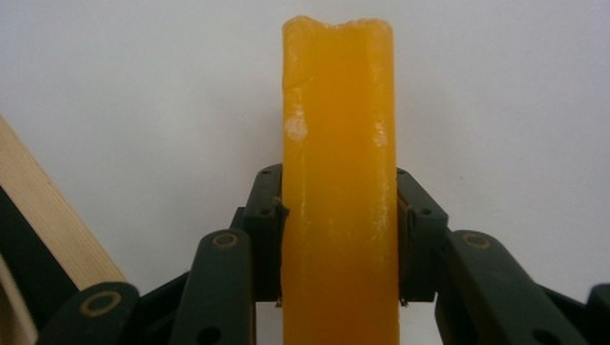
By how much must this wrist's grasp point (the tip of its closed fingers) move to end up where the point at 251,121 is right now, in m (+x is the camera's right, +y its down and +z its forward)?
(-0.036, -0.032, 0.047)

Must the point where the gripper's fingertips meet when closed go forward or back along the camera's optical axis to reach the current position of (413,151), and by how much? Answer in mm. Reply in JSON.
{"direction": "forward", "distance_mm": 45}

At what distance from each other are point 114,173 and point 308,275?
12.5 centimetres

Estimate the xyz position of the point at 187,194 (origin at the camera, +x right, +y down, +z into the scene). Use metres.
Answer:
(-0.058, 0.011, 0.155)

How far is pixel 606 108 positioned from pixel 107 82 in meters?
0.257

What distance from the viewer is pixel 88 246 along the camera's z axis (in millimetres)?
153

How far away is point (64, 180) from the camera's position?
0.155m

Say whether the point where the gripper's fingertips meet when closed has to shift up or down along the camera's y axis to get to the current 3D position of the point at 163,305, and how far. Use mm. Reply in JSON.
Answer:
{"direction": "down", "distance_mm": 21}

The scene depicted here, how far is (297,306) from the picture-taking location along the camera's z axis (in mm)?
81

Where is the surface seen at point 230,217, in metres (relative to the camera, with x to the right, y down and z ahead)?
(-0.036, 0.023, 0.155)

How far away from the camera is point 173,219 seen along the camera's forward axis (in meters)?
0.154

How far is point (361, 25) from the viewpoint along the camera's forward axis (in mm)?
86

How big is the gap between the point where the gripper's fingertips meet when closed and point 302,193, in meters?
0.031

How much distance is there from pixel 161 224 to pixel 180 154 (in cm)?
3.6

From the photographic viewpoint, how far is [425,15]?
164mm

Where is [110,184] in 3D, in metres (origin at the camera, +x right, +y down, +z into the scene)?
(-0.097, 0.006, 0.155)

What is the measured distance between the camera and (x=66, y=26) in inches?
6.39

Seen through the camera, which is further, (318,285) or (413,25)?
(413,25)

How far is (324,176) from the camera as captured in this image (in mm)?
83

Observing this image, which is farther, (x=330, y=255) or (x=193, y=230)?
(x=193, y=230)

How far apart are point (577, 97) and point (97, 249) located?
0.255m

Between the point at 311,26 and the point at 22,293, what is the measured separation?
7.35 inches

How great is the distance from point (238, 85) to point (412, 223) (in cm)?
11.8

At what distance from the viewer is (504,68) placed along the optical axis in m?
0.162

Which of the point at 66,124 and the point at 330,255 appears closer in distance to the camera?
the point at 330,255
